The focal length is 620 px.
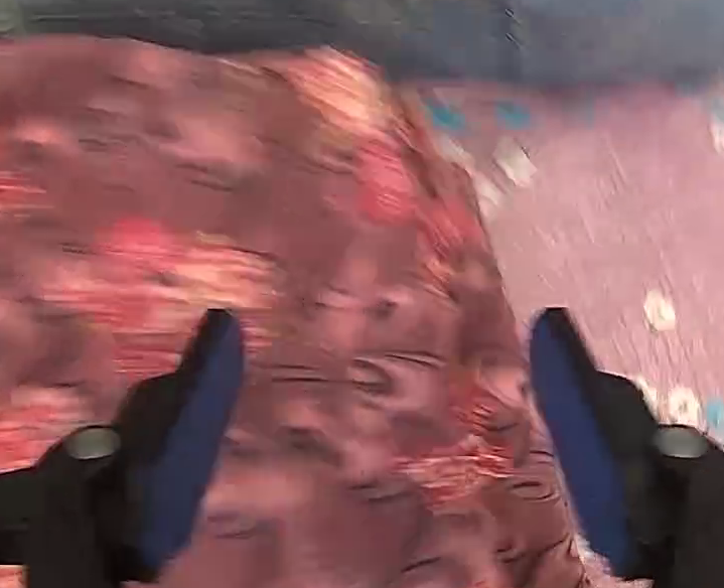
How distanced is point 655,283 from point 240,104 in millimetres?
237

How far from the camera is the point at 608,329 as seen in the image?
0.965 ft

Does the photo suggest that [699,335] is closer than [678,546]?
No

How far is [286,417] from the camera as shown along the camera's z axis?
193mm

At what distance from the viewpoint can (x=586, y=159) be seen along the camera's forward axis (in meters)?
0.318

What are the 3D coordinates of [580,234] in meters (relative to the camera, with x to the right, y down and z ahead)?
(0.111, -0.028, 0.302)

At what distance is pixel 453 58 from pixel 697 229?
186 mm

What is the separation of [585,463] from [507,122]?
0.811 ft

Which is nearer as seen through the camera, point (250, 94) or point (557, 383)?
point (557, 383)

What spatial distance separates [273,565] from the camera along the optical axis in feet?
0.586

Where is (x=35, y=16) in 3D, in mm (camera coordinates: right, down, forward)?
(-120, -93, 185)

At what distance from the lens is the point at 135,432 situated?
85 millimetres

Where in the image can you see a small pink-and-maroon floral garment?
(237, 307)

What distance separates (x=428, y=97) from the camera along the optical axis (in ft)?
0.939

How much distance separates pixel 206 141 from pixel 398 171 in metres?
0.075

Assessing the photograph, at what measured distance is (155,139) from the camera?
195 mm

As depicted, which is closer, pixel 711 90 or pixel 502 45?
pixel 502 45

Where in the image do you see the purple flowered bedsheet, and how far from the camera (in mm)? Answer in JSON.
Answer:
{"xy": [700, 247], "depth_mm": 330}

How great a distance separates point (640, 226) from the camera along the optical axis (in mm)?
319
